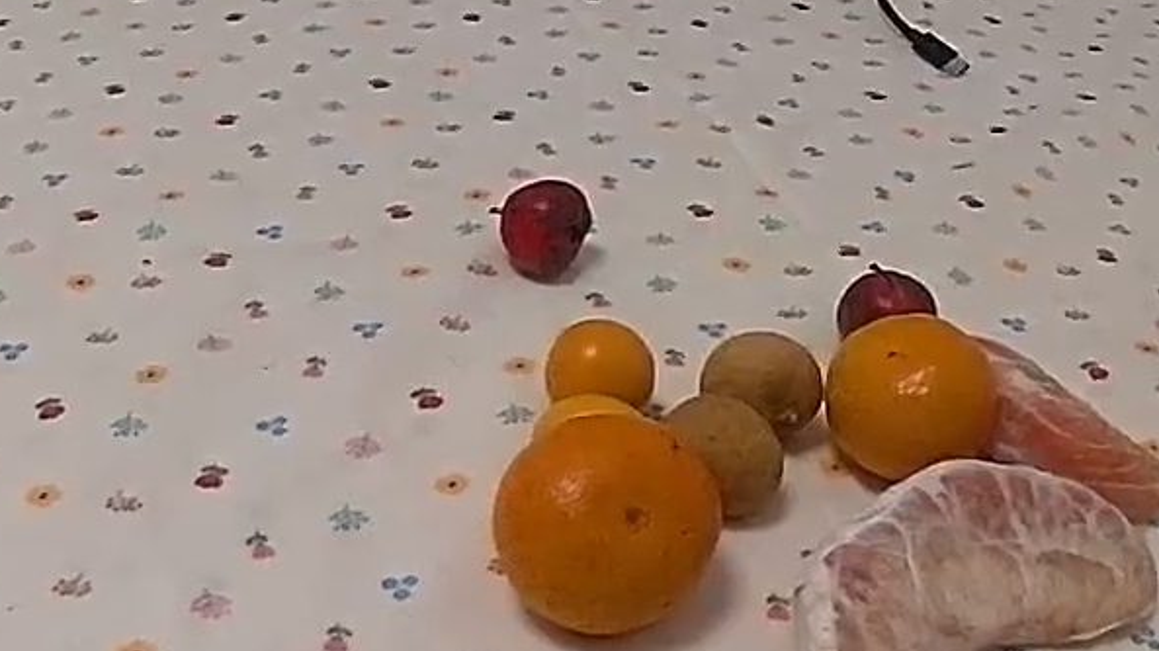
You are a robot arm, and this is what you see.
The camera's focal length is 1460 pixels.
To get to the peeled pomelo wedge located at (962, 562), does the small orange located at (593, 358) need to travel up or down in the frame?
down
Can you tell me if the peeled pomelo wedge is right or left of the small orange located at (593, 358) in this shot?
right
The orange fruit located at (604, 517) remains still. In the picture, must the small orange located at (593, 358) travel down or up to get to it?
down
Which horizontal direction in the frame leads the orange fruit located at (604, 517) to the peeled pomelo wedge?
right
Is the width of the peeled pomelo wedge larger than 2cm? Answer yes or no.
yes
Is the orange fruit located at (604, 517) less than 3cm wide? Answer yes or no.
no
